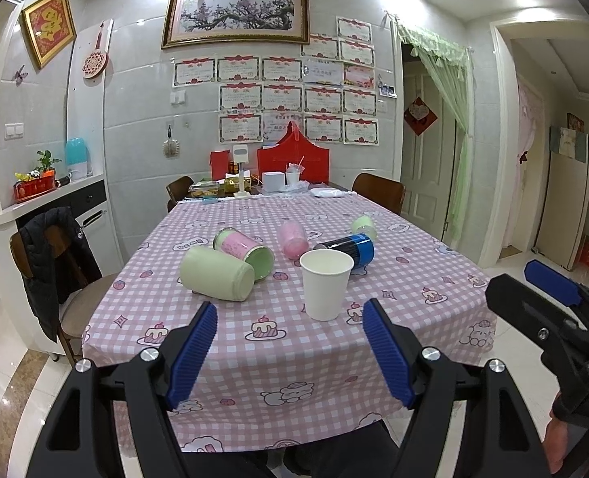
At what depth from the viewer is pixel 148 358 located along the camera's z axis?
70 millimetres

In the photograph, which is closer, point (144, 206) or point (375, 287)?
point (375, 287)

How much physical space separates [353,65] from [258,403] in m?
1.890

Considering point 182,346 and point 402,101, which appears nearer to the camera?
point 182,346

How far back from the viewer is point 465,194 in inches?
78.26

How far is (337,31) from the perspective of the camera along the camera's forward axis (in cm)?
128.0

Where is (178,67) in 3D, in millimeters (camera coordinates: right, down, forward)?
(-733, -1099, 1182)

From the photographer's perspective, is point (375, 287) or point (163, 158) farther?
point (163, 158)

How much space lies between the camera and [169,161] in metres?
1.402

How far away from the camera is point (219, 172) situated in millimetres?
1349

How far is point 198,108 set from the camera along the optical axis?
1.325 meters

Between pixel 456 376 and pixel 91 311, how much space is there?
116.9cm

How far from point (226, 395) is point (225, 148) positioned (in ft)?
4.751

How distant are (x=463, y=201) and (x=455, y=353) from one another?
2.182 metres

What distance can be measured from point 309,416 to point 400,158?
184.0 centimetres

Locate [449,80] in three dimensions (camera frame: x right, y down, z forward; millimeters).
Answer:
(1395, -1415, 1555)

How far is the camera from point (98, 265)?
1.230 meters

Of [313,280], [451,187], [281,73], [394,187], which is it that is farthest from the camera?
[451,187]

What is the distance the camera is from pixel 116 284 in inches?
15.55

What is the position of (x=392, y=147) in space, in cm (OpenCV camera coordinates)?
(74.5, -69.1, 168.8)

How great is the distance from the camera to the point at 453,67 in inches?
59.43

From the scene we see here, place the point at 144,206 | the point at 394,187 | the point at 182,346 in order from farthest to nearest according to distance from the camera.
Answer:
the point at 144,206 > the point at 394,187 > the point at 182,346

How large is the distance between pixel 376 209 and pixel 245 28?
142.1 centimetres
